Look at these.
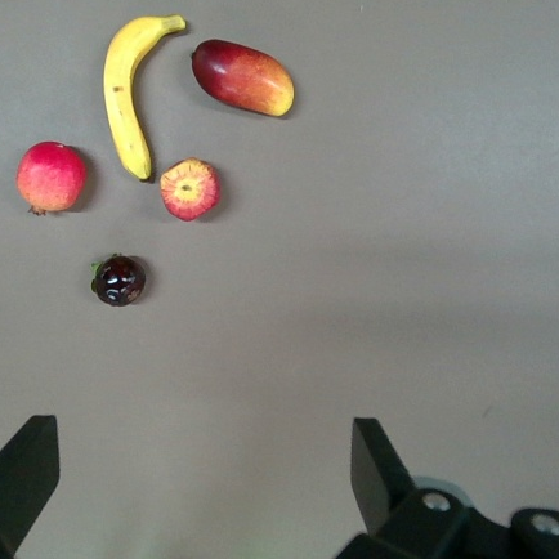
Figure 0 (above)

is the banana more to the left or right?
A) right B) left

B

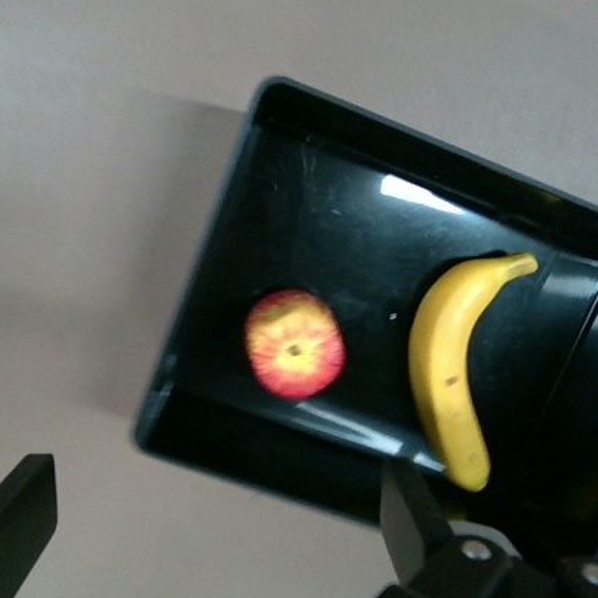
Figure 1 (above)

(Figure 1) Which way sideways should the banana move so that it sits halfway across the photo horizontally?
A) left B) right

A

